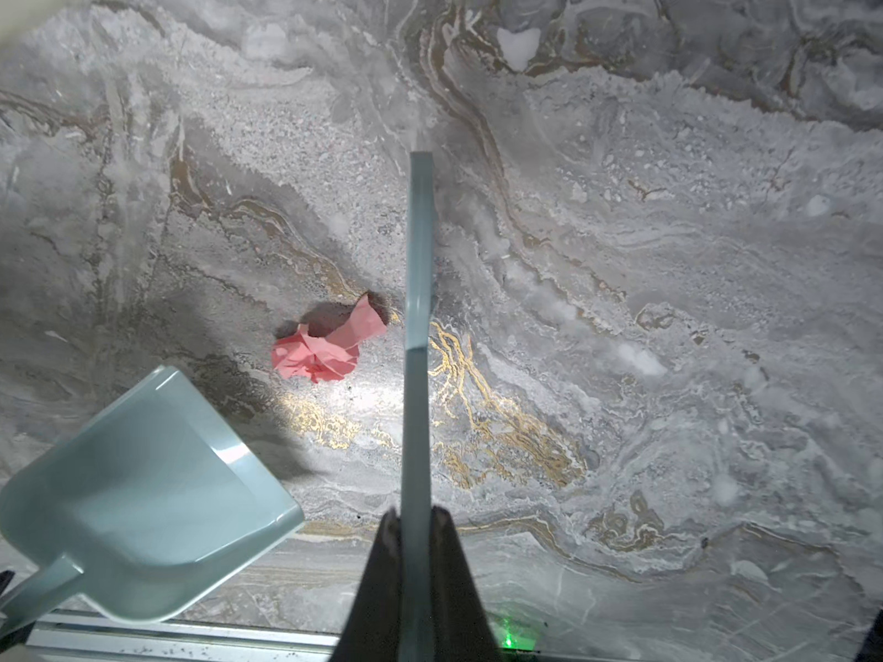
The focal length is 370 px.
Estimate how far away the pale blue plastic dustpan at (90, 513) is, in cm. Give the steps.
True span ≈ 11.9 cm
Endpoints: (45, 453), (169, 619)
Apparent span = √((169 - 45)² + (619 - 453)²) = 207 px
Distance = focal length × true span / apparent span = 370 × 11.9 / 207 = 21.3 cm
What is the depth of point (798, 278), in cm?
20.8
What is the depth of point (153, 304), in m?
0.239
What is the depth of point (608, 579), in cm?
27.6
